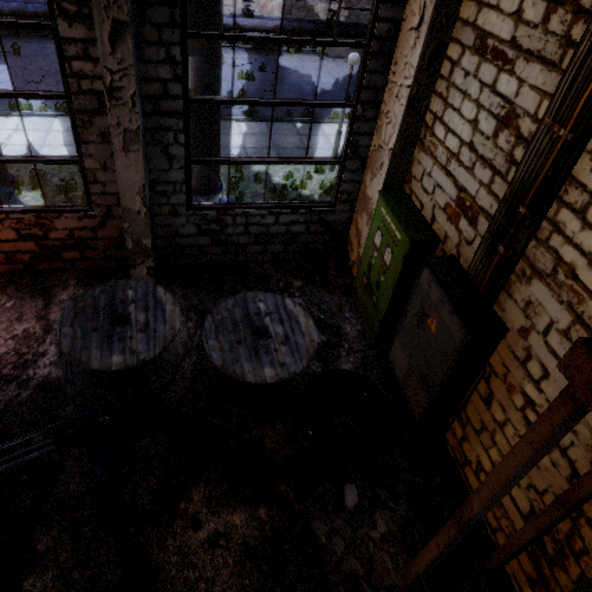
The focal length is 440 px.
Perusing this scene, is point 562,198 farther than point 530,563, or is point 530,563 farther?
point 530,563

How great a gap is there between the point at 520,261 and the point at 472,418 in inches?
93.5

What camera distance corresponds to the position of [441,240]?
21.3 ft

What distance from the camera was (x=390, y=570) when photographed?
567cm

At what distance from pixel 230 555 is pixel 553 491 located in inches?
144

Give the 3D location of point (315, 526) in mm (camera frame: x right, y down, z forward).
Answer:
(222, 2826, 5944)

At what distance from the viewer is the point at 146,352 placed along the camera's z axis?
18.5 feet

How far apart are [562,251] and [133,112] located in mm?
5438

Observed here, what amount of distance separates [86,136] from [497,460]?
7.39 metres

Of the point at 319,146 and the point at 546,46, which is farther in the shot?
the point at 319,146

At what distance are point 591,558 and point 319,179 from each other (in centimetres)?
1036

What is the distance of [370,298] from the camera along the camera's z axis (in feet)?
26.2

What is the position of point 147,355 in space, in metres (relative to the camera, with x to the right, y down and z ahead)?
(-1.87, 0.71, 5.60)

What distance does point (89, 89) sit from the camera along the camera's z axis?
6106 mm

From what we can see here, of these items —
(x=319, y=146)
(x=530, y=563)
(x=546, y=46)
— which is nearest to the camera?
(x=546, y=46)

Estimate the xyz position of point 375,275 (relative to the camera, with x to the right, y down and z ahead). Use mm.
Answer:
(1347, -406, 7737)

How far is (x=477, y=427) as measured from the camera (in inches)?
247

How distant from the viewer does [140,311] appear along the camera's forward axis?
239 inches

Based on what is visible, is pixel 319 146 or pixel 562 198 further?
pixel 319 146

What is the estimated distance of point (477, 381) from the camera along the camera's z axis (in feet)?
18.9

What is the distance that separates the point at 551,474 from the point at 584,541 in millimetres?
598

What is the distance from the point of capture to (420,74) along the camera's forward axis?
20.3 ft

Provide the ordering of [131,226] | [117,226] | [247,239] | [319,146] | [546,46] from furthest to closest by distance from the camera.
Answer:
[319,146]
[247,239]
[117,226]
[131,226]
[546,46]
